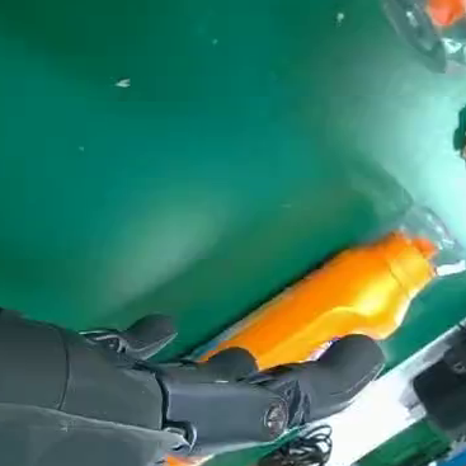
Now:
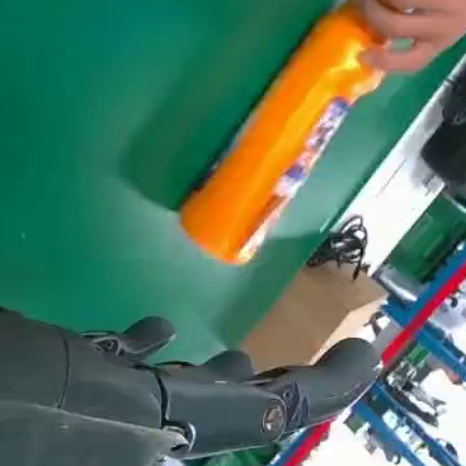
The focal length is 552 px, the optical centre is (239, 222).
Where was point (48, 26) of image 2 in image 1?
[37, 199]
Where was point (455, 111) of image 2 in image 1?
[459, 358]
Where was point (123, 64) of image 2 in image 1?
[112, 249]
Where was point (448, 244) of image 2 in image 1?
[421, 459]
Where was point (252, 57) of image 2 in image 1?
[258, 269]
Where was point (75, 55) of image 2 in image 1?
[58, 231]
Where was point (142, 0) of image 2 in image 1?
[153, 197]
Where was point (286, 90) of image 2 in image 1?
[283, 314]
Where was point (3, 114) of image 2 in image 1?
out of view
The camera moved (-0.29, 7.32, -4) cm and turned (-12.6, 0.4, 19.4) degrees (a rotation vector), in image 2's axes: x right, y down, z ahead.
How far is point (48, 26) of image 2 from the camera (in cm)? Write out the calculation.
Same point in image 1: (37, 199)
Lens distortion: small
With the camera's turn undone = (37, 199) rotated by (12.6, -0.4, -19.4) degrees = (12, 148)
Disparity in y = 148 − 26 = 122 px
Pixels from centre = 148 − 222 = -74 px
Depth = (focal length × move down − pixels from centre × move ahead) / disparity = (552 × 7.32 − (-74) × (-4)) / 122 = (4040.64 − 296) / 122 = 3744.64 / 122 = 30.7 cm
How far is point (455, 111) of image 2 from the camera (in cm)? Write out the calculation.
Same point in image 1: (459, 358)
Lens distortion: small
With the camera's turn undone = (459, 358) rotated by (12.6, -0.4, -19.4) degrees = (463, 158)
Disparity in y = 158 − 111 = 47 px
Pixels from centre = 158 − 222 = -64 px
Depth = (focal length × move down − pixels from centre × move ahead) / disparity = (552 × 7.32 − (-64) × (-4)) / 47 = (4040.64 − 256) / 47 = 3784.64 / 47 = 80.5 cm
